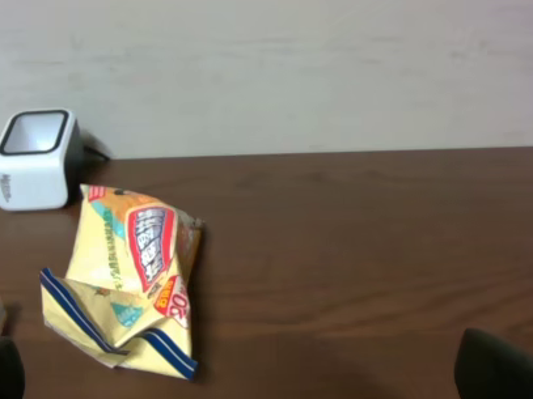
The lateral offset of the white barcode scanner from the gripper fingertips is 221 mm left.
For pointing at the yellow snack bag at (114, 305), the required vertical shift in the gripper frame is down.
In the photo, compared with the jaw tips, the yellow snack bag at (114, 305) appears higher.
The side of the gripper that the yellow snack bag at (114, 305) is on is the left.
